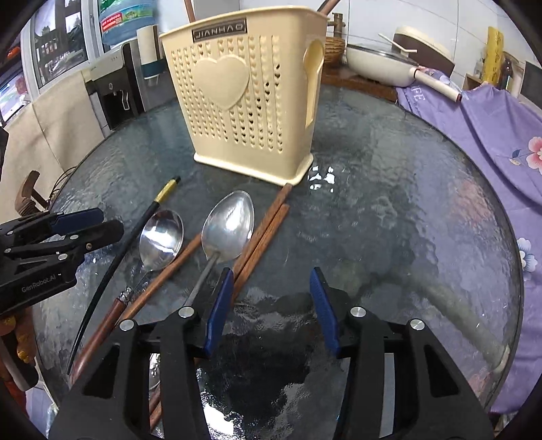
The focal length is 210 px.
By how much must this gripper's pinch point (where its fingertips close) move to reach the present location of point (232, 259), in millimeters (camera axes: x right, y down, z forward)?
(-29, -7, 19)

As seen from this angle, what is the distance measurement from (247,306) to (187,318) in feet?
0.201

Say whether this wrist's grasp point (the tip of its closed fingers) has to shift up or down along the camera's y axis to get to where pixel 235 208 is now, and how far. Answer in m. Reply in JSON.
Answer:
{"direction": "up", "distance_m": 0.044}

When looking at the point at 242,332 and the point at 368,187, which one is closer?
the point at 242,332

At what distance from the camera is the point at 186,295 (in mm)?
130

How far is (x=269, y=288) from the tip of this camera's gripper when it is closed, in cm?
1.2

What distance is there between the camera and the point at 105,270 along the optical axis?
0.140 metres

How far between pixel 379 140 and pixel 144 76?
33.97 inches

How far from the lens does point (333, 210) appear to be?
0.178 meters

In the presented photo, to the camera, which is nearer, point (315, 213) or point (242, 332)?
point (242, 332)

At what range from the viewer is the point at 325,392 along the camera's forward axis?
0.088 m

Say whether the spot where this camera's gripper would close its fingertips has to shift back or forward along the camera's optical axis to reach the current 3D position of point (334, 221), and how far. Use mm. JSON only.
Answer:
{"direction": "forward", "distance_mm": 41}

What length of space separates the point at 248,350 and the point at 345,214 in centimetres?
13.3

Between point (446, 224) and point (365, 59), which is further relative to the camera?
point (365, 59)

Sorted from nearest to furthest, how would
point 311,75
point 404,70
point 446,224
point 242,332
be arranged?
1. point 242,332
2. point 311,75
3. point 446,224
4. point 404,70

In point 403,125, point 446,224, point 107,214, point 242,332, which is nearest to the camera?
point 242,332

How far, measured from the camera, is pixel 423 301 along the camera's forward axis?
118 mm

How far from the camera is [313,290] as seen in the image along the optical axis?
113mm

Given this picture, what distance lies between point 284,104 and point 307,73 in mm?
31

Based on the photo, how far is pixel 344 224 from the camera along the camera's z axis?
0.167 meters

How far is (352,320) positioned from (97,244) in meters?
0.169

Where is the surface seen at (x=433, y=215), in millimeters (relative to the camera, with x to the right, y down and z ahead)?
(171, -3, 170)

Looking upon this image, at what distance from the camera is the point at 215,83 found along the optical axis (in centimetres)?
14.1

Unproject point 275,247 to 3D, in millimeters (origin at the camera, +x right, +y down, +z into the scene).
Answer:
(4, 22, 155)

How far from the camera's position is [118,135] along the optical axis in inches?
13.08

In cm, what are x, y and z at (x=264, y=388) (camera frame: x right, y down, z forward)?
(-0.3, 9.9, 9.2)

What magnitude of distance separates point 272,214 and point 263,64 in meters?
0.117
